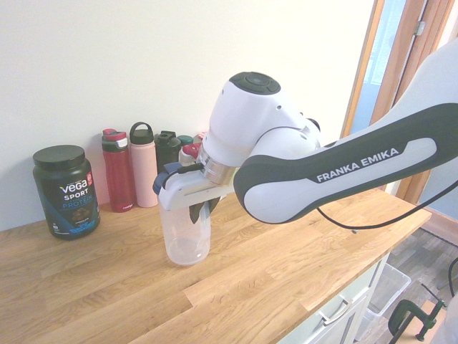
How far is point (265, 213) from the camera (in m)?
0.346
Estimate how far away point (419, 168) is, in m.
0.282
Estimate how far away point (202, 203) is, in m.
0.554
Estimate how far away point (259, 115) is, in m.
0.372
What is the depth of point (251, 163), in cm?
36.1
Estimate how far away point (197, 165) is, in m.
0.462
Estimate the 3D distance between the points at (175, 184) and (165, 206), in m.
0.053
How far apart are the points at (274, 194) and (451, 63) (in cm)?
21.7
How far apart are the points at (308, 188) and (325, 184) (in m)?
0.019
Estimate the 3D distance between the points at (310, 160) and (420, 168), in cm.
10.8
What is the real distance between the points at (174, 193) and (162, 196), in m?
0.033
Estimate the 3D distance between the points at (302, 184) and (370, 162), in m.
0.073
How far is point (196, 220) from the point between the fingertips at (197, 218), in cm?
1.9
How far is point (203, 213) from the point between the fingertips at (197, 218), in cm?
2.7
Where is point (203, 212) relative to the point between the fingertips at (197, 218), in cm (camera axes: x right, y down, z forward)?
1.6, -1.5, -1.9
